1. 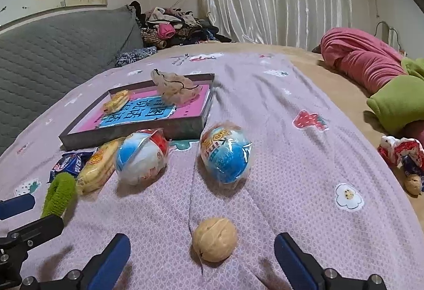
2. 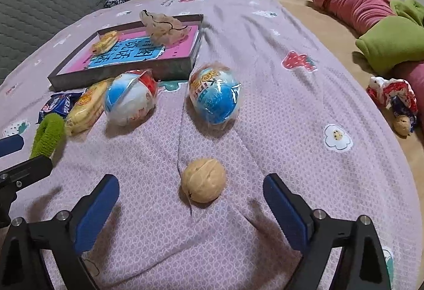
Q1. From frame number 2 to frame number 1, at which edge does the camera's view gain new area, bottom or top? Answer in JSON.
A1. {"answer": "top"}

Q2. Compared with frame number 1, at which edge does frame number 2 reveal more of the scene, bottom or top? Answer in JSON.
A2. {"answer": "bottom"}

